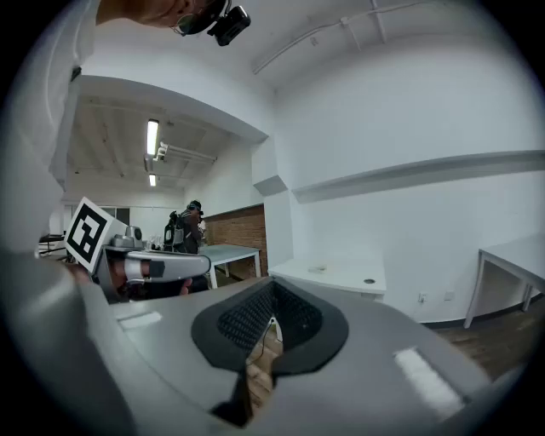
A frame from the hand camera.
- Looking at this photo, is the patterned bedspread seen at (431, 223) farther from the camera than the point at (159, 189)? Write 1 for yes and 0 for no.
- I can't find the patterned bedspread in this picture.
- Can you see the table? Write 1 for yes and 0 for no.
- 1
